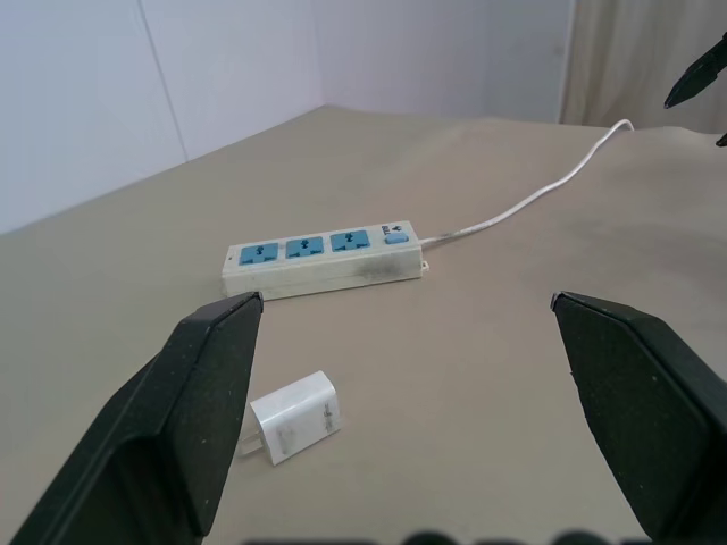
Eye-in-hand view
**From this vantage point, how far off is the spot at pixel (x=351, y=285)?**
0.396 meters

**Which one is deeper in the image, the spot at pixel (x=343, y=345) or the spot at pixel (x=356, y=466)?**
The spot at pixel (x=343, y=345)

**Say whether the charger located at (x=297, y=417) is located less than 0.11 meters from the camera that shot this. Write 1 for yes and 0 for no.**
0

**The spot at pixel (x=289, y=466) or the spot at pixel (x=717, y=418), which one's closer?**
The spot at pixel (x=717, y=418)

